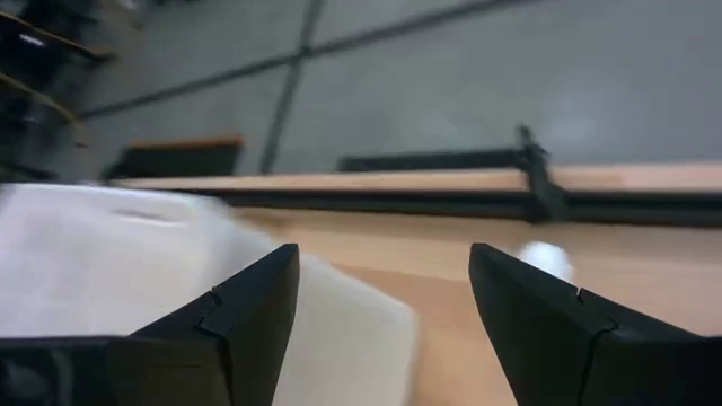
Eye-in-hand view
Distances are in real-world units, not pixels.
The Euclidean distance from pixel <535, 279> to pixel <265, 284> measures 0.058 meters.
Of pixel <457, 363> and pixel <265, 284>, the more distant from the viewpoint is pixel <457, 363>.
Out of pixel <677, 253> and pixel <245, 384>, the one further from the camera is pixel <677, 253>.
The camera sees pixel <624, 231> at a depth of 0.245 meters.
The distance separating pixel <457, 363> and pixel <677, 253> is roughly 0.159 meters.
